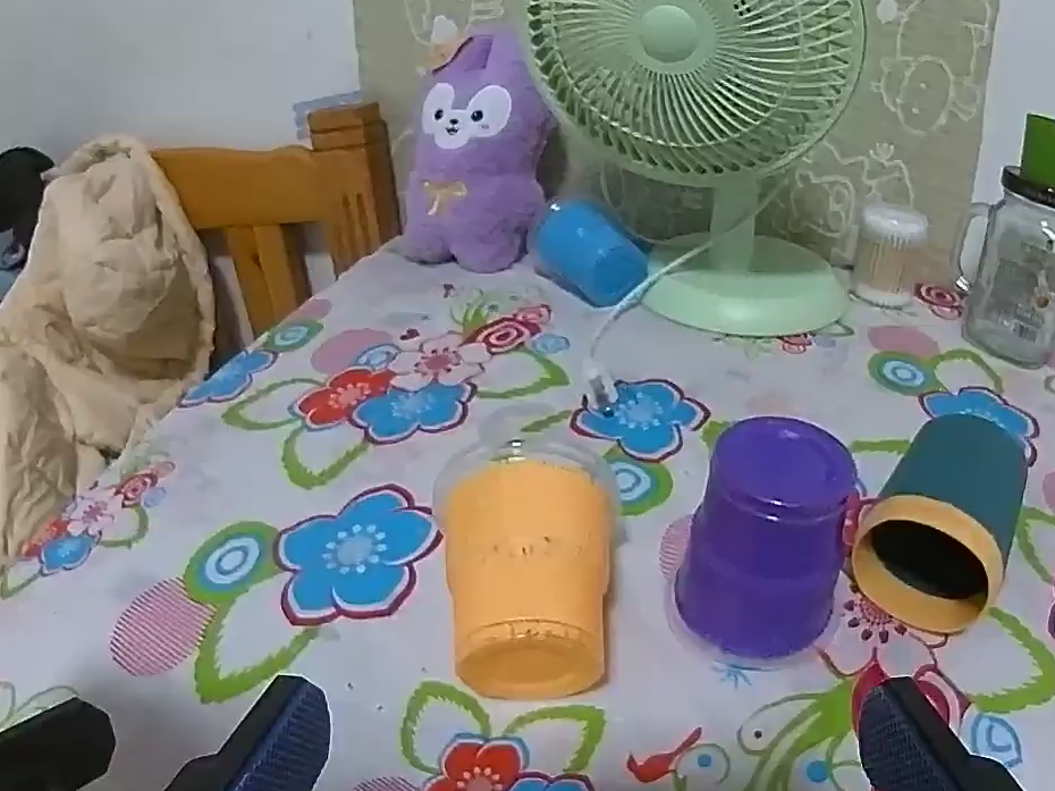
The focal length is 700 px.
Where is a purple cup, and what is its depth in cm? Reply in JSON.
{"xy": [765, 553], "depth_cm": 23.8}
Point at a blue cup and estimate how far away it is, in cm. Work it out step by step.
Pixel: (588, 255)
Endpoints: (556, 282), (614, 224)
Apparent size = sqrt((614 - 556)**2 + (282 - 224)**2) = 82 px
Physical size ~ 6.4 cm
Distance from the camera = focal length * physical size / apparent size = 700 * 6.4 / 82 = 54.6 cm
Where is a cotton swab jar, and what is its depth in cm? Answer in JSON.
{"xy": [891, 235], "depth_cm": 49.1}
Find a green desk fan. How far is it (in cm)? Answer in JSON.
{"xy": [695, 9], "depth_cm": 31.8}
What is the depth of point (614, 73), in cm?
36.5
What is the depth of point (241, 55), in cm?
60.3
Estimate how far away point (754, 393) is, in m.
0.42
